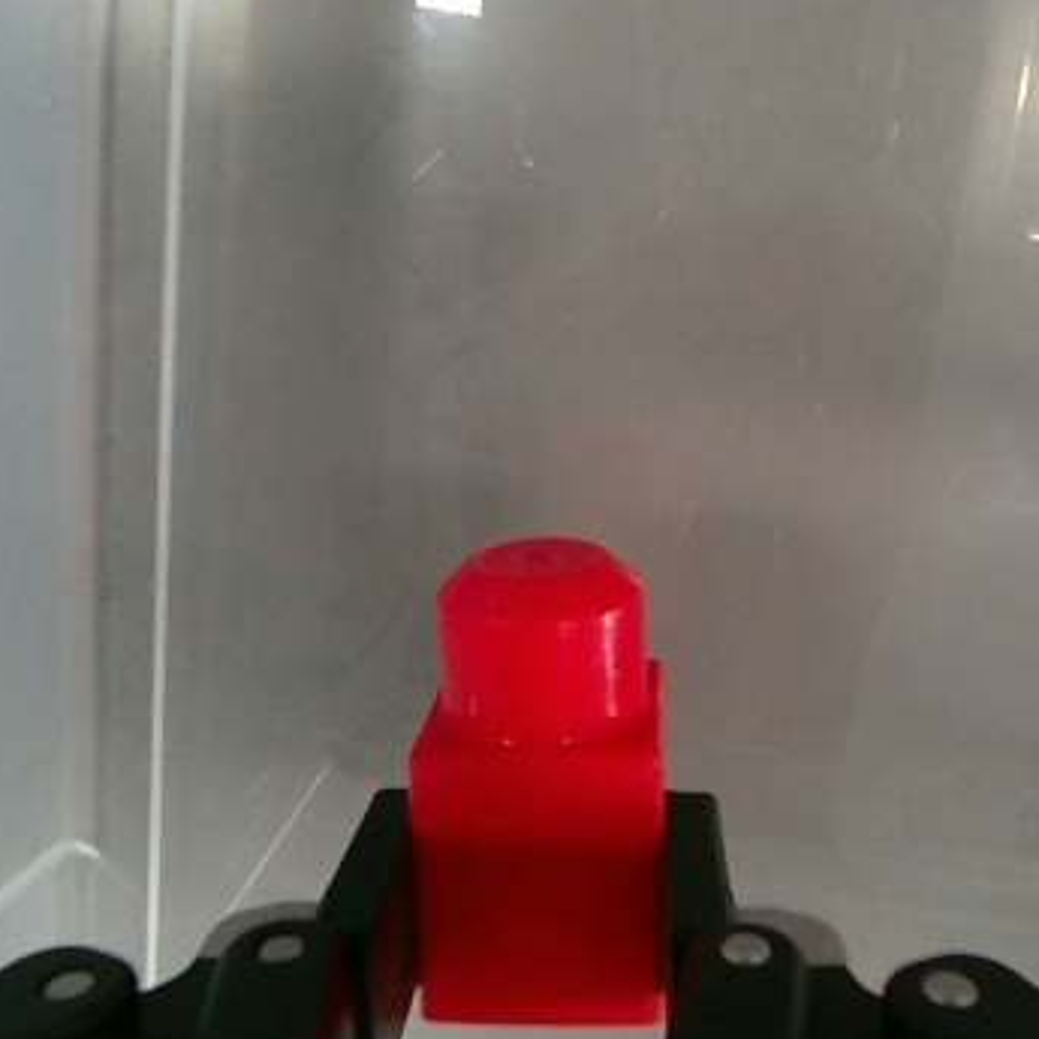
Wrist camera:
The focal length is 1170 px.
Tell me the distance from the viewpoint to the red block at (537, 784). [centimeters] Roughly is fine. ~14 centimeters
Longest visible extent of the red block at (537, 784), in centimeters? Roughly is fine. ~6 centimeters
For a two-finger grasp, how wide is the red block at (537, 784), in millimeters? ~31 millimeters
